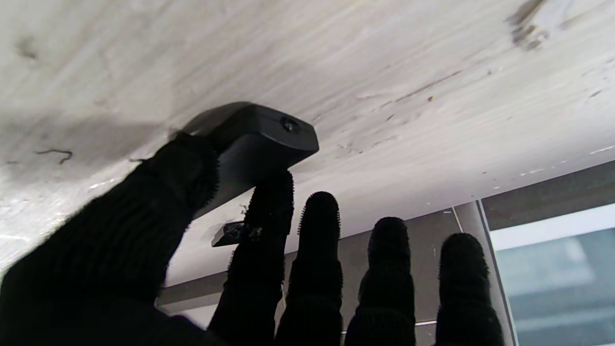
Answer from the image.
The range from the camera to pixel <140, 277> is 0.06 m.
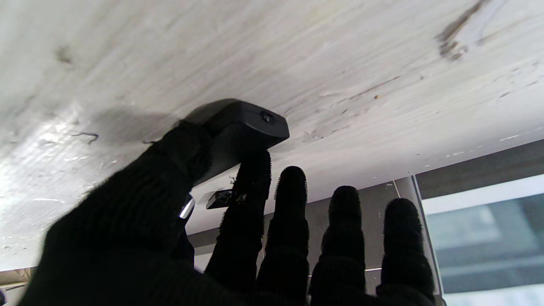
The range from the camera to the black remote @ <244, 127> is 0.10 m.
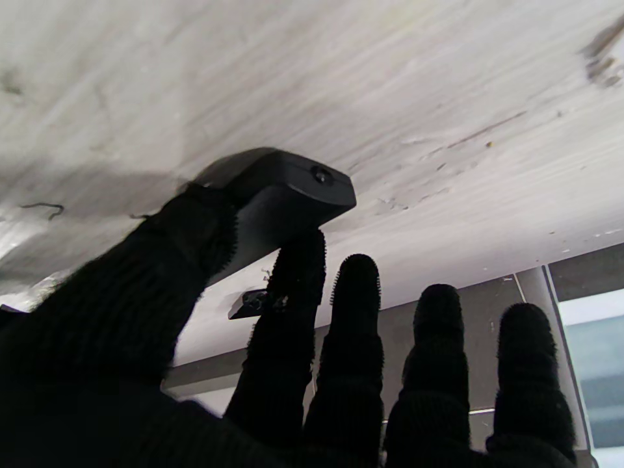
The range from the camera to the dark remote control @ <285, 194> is 0.10 m.
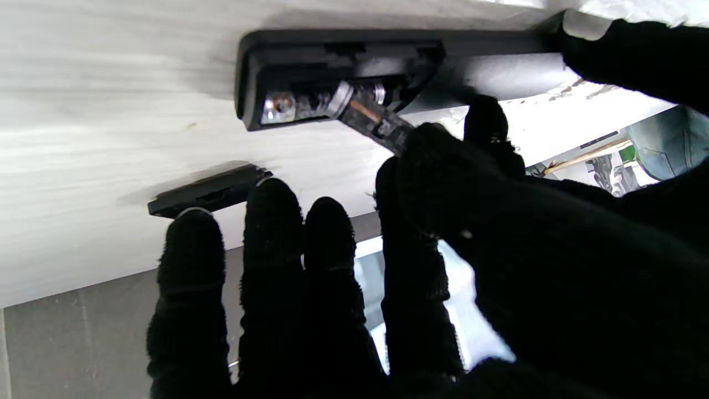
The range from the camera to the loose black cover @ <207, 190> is 0.15 m.
